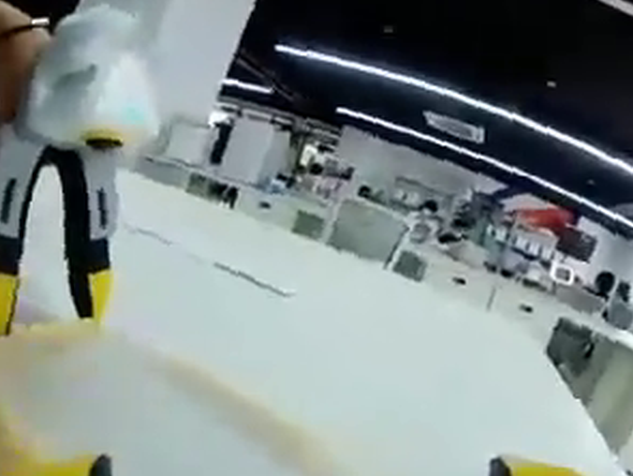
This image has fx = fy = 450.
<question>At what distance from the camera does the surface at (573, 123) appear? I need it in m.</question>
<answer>roughly 4.23 meters</answer>
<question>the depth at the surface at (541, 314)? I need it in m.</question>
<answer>roughly 2.24 meters</answer>
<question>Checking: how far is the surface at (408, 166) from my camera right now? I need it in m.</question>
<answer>roughly 5.08 meters</answer>
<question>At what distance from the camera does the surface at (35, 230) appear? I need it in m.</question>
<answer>roughly 0.46 meters</answer>
